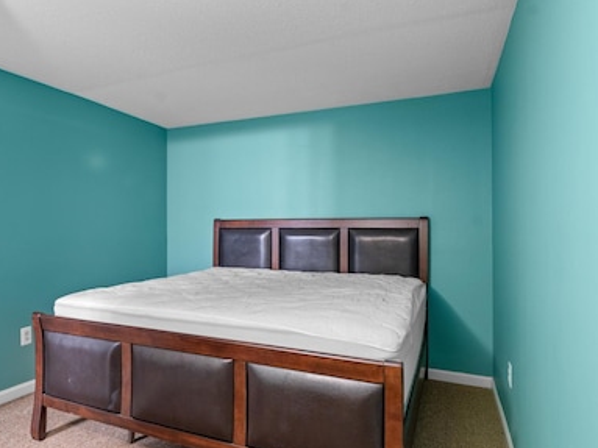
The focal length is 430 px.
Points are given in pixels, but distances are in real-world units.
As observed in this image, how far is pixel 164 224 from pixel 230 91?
5.71ft

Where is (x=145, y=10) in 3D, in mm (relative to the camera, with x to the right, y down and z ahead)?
(-774, -1066, 2073)

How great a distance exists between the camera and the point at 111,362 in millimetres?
2000

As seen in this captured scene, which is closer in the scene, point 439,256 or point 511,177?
point 511,177

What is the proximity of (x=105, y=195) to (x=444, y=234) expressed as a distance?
286 centimetres

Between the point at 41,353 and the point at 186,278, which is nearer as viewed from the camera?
the point at 41,353

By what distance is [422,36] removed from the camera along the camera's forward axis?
258cm

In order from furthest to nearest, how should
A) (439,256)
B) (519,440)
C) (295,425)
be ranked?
(439,256) > (519,440) > (295,425)

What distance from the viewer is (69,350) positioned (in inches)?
81.8

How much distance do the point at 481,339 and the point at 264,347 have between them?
2.31 m

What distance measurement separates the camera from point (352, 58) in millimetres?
2840

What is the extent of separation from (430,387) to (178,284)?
80.9 inches

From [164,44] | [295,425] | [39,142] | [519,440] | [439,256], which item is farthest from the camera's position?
[439,256]

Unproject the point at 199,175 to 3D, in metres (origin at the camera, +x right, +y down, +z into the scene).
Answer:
(-1.07, -0.50, 4.39)

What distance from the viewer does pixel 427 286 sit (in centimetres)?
360

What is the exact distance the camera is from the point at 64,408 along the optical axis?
2.07 meters

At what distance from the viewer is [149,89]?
3231 millimetres

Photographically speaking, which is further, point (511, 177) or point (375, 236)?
point (375, 236)

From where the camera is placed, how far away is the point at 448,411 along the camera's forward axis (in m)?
2.91

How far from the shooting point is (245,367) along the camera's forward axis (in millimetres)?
1785

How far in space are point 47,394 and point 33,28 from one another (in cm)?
201

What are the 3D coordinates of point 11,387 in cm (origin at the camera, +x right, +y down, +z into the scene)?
(-201, 115, 265)

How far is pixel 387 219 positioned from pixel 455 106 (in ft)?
3.29
